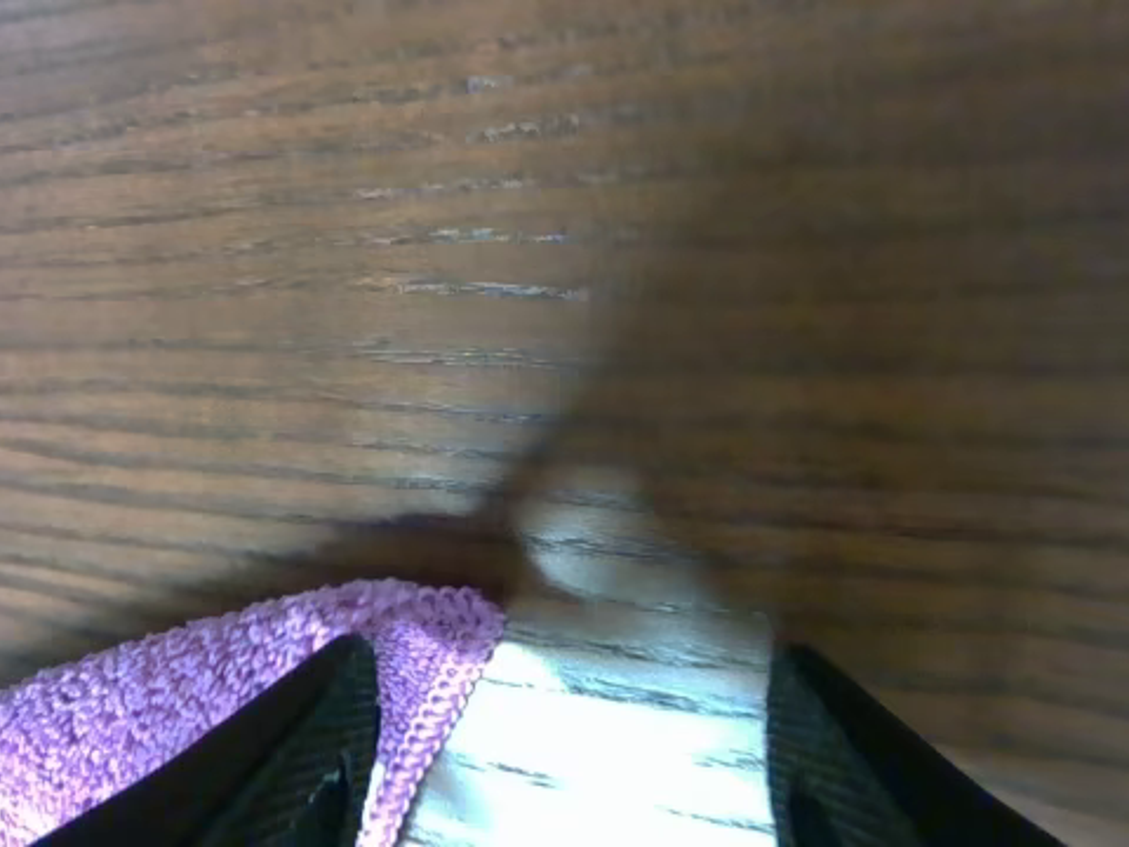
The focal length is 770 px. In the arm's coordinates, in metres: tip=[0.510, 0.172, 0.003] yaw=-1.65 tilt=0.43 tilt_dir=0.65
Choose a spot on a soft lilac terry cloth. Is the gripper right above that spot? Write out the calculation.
Soft lilac terry cloth: pixel (31, 754)
Where the gripper would land: (596, 662)
Offset right in the image ≈ -0.097 m
Offset up in the image ≈ -0.027 m
Image right, in the arm's axes = (cos(yaw), sin(yaw)) = (cos(-1.65), sin(-1.65)) = (-0.079, -0.997)
Image up, in the arm's axes = (-sin(yaw), cos(yaw)) = (0.997, -0.079)
Move = offset right · image right + offset up · image up = -0.097 · (-0.079, -0.997) + (-0.027) · (0.997, -0.079) = (-0.019, 0.099) m
Goal = tip + move = (0.510, 0.172) + (-0.019, 0.099) = (0.491, 0.271) m
Distance to move = √((-0.019)² + 0.099²) = 0.101 m
Lined up (within 0.02 m)? 0.101 ≥ 0.02, so no
